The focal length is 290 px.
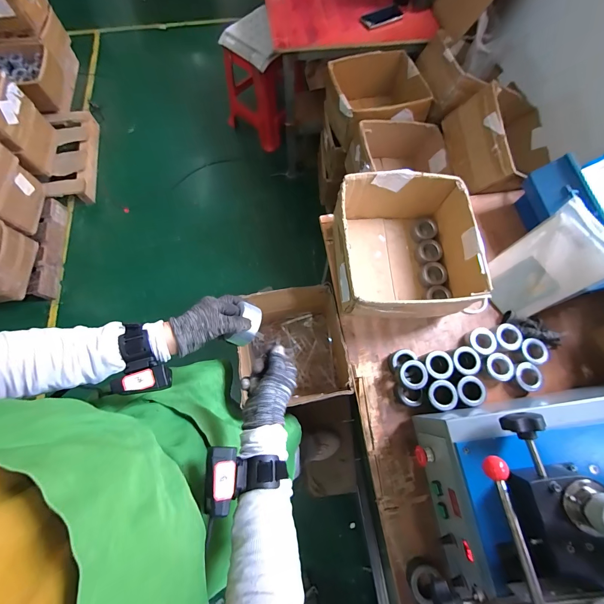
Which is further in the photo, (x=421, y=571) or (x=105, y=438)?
(x=421, y=571)

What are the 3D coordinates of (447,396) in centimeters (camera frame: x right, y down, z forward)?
(34.1, 22.0, 66.8)

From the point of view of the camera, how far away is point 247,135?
1.676 m

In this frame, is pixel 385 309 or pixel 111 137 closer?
pixel 385 309

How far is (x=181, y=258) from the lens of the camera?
5.320 feet

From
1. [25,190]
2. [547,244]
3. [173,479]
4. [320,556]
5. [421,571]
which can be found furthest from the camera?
[25,190]

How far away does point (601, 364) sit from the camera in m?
0.728

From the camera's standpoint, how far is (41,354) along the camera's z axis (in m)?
0.336

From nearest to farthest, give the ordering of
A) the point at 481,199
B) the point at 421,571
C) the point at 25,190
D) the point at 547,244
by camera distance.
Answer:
the point at 421,571
the point at 547,244
the point at 481,199
the point at 25,190

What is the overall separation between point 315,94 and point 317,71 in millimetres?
618

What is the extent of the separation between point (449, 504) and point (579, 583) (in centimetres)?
20.1

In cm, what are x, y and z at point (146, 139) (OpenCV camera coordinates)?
(-92.4, -97.0, 170.1)

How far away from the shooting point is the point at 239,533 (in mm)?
314

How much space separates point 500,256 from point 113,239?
1.783m

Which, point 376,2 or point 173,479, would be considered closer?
point 173,479

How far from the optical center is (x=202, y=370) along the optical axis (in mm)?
687

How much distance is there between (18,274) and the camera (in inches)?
51.98

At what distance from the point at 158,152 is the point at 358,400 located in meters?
1.801

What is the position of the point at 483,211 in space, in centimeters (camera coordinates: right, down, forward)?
(57.7, -28.8, 90.7)

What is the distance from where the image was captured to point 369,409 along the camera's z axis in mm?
713

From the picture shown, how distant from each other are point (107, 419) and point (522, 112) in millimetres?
1470

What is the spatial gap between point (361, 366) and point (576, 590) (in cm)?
47.7

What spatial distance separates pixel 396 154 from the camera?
1122mm
